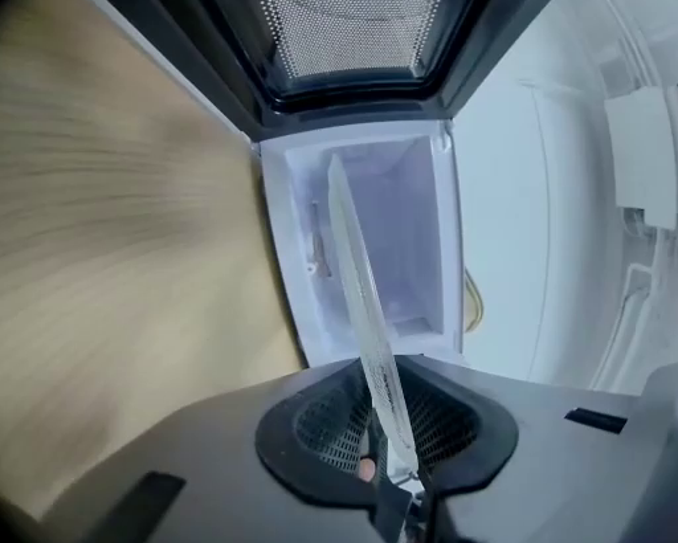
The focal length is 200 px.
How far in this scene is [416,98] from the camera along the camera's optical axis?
0.467 feet

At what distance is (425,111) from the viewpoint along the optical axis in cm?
16.0

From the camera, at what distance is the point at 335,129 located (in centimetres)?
19.8

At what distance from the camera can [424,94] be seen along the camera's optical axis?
13.7 centimetres

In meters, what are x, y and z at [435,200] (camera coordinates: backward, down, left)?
(-0.218, -0.088, -0.117)

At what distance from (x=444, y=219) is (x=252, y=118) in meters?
0.239

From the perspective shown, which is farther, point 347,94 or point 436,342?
point 436,342

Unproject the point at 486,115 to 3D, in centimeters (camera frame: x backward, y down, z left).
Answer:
(-62.7, -74.7, -67.8)

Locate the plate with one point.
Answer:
[356,270]

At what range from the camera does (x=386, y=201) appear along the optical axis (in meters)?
0.439

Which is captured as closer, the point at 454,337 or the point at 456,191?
the point at 456,191

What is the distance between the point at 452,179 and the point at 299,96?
0.636 feet

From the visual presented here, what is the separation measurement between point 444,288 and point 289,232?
21.1cm

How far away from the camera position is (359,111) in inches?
6.54

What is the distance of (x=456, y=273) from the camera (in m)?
0.235

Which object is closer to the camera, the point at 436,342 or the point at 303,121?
the point at 303,121

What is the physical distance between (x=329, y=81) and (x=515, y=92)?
128.4 cm

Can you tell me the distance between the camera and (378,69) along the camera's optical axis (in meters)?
0.121
